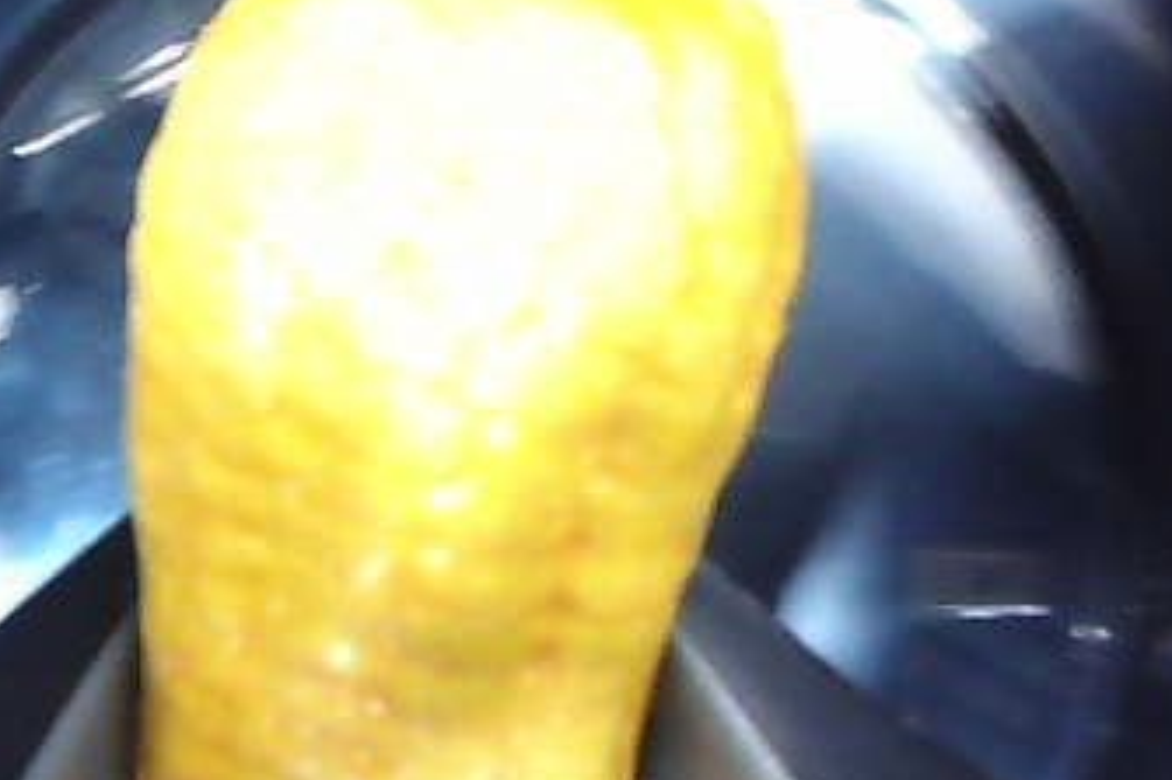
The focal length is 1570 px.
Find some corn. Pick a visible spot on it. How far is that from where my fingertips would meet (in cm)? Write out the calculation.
Where the fingertips would meet: pixel (418, 614), depth ≈ 12.3 cm
Corn: pixel (449, 456), depth ≈ 8.4 cm
Forward = object depth − fingertip depth = 8.4 − 12.3 = -3.9 cm
Right of the fingertips ≈ 0.1 cm
Down from the fingertips ≈ -1.8 cm
Total distance = √(forward² + right² + down²) = √((-3.9)² + 0.1² + (-1.8)²) = 4.3 cm
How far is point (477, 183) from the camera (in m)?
0.08
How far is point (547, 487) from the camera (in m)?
0.09
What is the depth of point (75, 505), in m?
0.17
